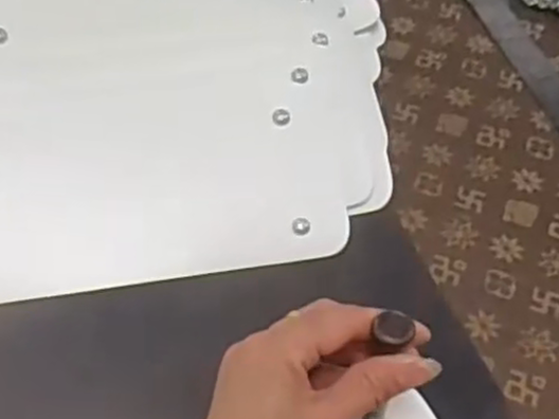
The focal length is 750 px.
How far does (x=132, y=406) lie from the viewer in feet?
1.456

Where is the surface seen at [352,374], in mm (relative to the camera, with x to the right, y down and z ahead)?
(35, 82, 373)

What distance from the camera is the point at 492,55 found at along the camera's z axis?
0.657 meters

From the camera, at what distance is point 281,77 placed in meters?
0.549

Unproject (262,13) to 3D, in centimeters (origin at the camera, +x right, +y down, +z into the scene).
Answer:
(-1.7, -14.3, 58.2)

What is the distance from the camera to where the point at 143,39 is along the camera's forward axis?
0.549m

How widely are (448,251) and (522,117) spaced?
145 mm

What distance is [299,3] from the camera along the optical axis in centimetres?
60.6

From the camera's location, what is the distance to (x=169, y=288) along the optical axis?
484 millimetres

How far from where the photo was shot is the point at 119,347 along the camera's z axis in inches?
18.11

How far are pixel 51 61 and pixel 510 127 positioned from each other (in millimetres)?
344

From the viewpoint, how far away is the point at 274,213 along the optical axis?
1.665 feet

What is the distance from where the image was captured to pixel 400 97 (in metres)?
0.616

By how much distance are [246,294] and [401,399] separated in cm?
11.8

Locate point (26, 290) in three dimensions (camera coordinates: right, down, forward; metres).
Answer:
(-0.168, 0.053, 0.473)

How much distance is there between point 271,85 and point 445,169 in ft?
0.465

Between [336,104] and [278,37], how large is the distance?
0.066 meters

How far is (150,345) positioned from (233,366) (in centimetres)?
11.9
